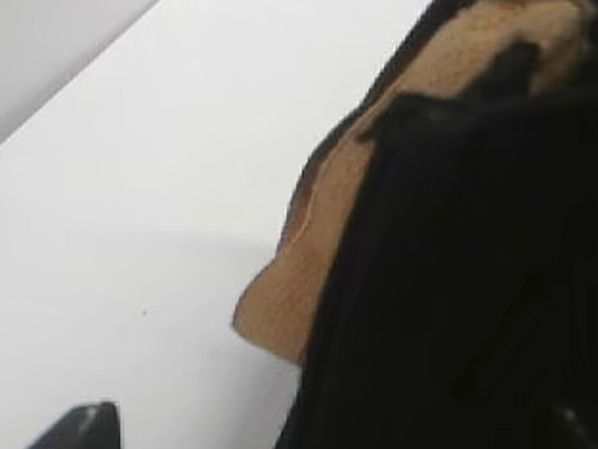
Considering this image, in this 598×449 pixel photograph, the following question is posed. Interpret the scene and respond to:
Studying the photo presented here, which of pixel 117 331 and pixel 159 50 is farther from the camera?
pixel 159 50

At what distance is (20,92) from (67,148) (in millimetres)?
48

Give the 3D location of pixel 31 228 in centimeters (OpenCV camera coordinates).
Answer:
(-12.0, 0.2, 42.3)

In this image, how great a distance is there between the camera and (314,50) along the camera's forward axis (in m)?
0.579

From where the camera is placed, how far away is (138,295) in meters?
0.381

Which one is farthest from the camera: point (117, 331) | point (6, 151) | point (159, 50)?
point (159, 50)

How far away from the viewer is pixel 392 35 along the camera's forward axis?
0.595 metres

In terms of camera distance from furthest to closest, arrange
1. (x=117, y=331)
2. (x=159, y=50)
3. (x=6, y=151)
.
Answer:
(x=159, y=50) → (x=6, y=151) → (x=117, y=331)

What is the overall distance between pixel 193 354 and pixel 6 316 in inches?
3.12

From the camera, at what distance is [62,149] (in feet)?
1.580

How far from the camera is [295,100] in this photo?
523 mm

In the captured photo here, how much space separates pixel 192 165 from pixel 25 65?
0.113 metres

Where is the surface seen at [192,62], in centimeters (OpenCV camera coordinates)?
(-6.5, -9.8, 56.9)

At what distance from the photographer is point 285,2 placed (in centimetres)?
64.6

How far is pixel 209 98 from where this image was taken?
1.731 feet

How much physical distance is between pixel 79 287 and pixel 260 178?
0.360ft

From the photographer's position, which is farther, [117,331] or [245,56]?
[245,56]

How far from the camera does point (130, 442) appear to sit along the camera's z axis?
31.4 centimetres

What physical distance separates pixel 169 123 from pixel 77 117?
5.1 centimetres

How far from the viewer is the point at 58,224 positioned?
42.6 centimetres

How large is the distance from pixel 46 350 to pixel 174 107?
20.2cm

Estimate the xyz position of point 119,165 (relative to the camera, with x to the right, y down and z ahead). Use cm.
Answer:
(-8.9, -3.0, 46.8)
